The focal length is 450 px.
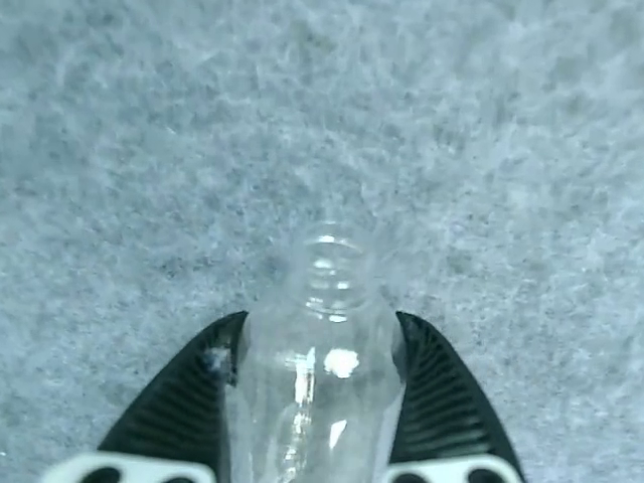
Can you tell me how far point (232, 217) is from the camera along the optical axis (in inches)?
4.74

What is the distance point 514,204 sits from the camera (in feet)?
0.376

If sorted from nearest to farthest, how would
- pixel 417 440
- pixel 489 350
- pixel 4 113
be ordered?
pixel 417 440, pixel 4 113, pixel 489 350

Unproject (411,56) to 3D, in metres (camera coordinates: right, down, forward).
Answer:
(0.017, -0.041, 0.101)

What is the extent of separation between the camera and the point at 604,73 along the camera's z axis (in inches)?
3.94

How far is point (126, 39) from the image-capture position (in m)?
0.102

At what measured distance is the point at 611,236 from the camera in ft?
0.384

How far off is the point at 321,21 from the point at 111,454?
3.63 inches

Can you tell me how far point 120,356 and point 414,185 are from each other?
0.106 meters

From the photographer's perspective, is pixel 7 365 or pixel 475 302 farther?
pixel 7 365

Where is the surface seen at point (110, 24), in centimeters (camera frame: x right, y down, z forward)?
(-5.0, -4.8, 10.1)

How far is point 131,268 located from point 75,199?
2.3cm

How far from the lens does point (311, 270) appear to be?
0.118 m

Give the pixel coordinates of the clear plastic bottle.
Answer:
[317, 383]

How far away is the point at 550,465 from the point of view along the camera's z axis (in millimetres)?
156

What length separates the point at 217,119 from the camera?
0.109m

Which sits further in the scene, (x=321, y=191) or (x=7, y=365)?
(x=7, y=365)

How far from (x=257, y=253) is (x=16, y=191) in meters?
0.065
